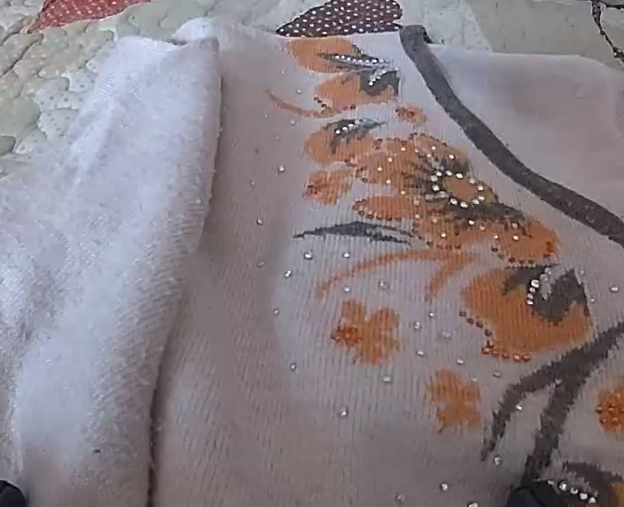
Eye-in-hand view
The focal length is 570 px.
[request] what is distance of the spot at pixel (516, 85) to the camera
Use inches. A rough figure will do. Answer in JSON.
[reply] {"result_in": 8}
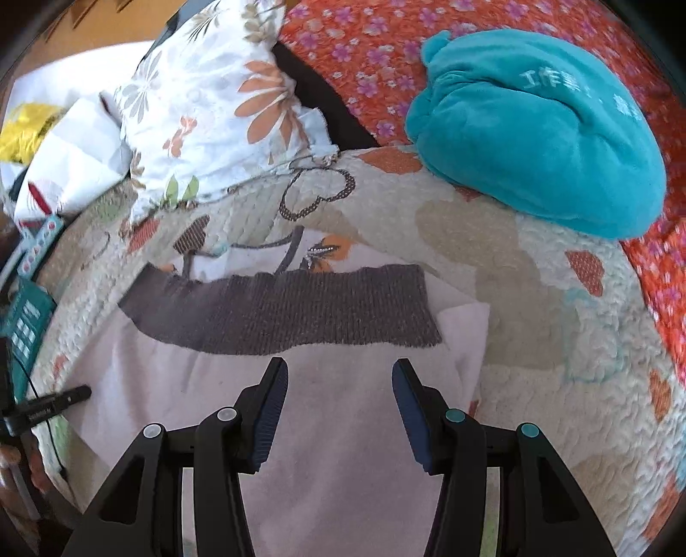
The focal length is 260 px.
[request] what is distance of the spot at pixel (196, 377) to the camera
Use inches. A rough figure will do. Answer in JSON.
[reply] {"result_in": 7}
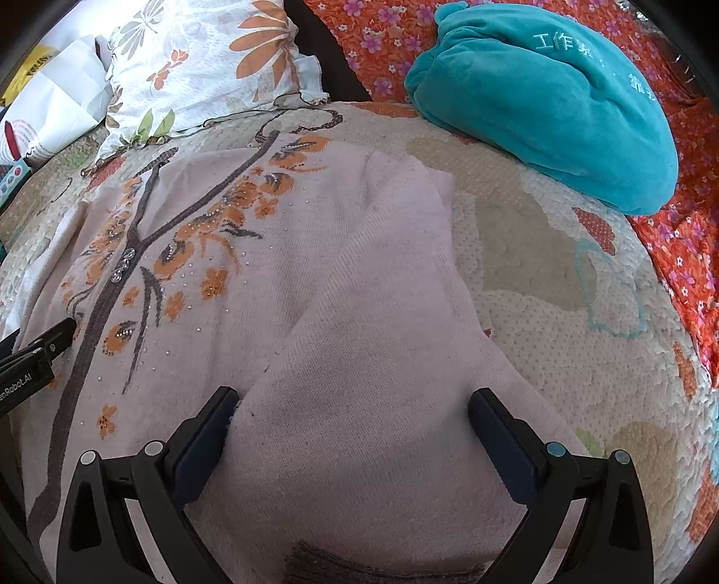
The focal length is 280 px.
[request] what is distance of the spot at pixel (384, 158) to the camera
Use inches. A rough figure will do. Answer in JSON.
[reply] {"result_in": 8}
